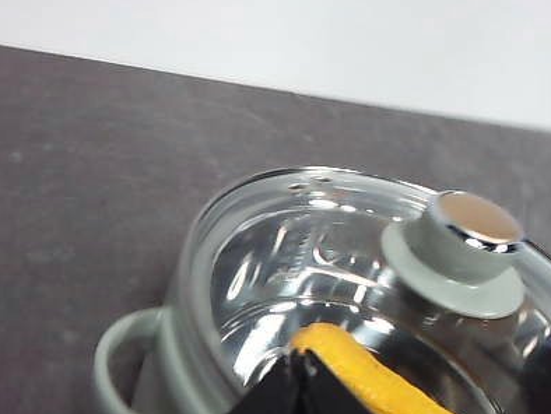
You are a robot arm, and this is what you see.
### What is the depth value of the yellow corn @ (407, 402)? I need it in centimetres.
29.6 cm.

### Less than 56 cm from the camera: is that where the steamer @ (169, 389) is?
Yes.

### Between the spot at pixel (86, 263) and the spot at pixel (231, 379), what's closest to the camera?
The spot at pixel (231, 379).

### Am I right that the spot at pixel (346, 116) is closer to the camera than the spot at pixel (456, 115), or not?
Yes.

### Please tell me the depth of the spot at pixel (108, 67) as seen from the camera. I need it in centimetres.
75.0 cm.

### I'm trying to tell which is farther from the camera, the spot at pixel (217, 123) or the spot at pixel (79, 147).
The spot at pixel (217, 123).

